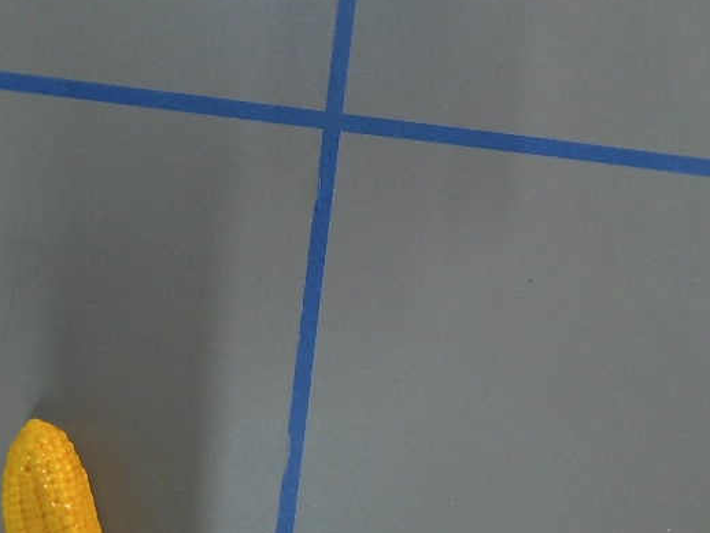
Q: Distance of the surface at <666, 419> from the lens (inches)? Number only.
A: 15.2
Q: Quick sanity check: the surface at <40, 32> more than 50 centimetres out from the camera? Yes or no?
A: No.
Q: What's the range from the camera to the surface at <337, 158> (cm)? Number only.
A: 36.5
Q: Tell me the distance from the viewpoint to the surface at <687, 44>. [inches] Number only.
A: 15.0
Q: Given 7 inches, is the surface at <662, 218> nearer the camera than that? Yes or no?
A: No.
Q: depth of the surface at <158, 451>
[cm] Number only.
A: 35.9
